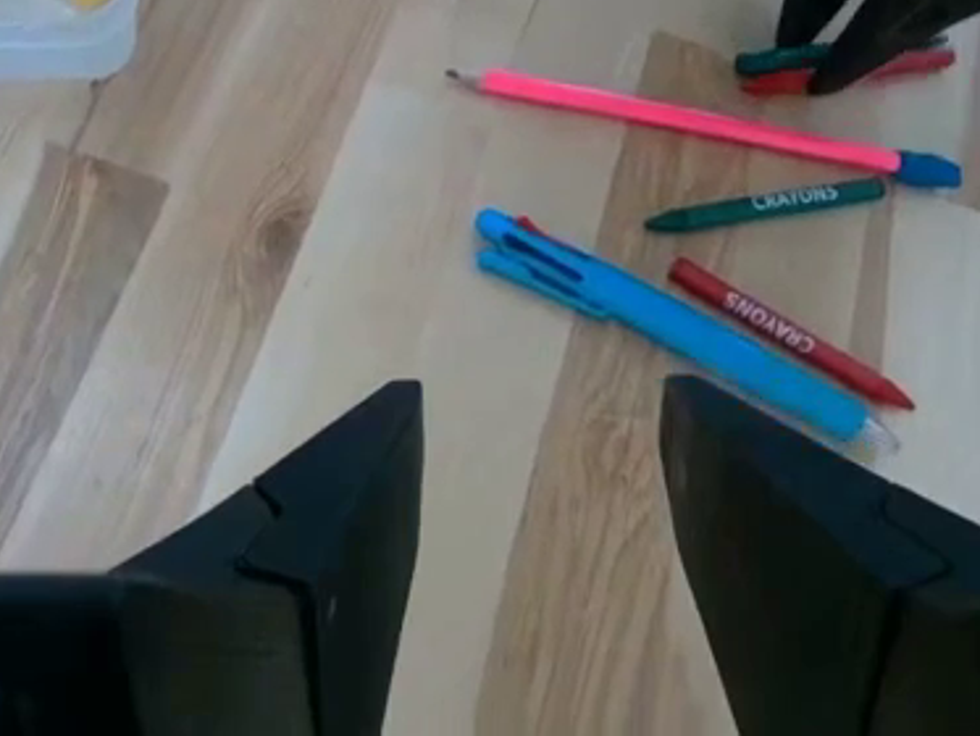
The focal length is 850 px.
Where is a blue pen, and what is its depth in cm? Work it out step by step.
Location: (550, 266)
Edges: (485, 237), (889, 434)
Apparent size = √((889 - 485)² + (434 - 237)²) = 449 px
Actual size ≈ 14.3 cm
Depth = focal length × actual size / apparent size = 850 × 14.3 / 449 = 27.1 cm
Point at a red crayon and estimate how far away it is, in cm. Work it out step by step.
Location: (689, 274)
Edges: (671, 265), (910, 408)
Apparent size = √((910 - 671)² + (408 - 265)²) = 279 px
Actual size ≈ 8.9 cm
Depth = focal length × actual size / apparent size = 850 × 8.9 / 279 = 27.1 cm
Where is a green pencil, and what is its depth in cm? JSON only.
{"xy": [755, 208], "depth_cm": 28.1}
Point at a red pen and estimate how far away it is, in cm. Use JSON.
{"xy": [794, 80], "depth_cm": 30.1}
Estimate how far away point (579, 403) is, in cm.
25.8
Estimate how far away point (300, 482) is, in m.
0.075
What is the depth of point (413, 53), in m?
0.288
